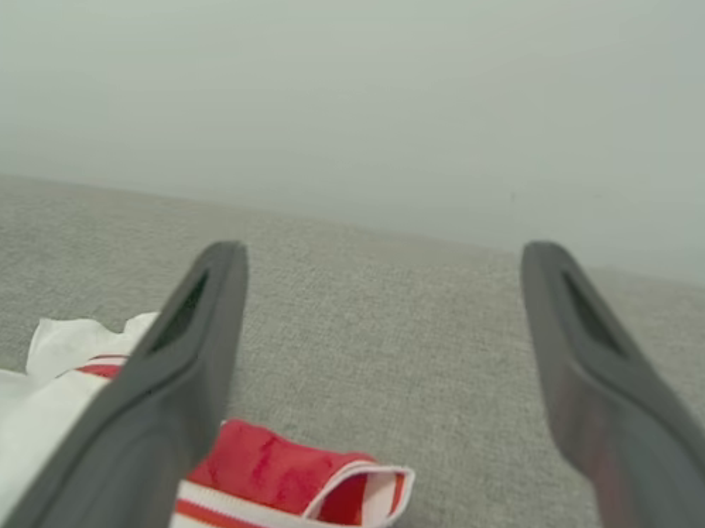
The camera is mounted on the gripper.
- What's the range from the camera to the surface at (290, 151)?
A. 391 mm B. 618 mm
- B.
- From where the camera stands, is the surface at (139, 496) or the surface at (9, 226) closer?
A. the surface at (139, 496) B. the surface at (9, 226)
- A.
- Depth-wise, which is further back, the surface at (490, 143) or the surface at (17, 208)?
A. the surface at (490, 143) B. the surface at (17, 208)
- A.
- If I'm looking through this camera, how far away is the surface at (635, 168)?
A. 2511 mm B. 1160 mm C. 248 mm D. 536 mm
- D.
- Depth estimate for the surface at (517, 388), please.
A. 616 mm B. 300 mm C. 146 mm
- B.
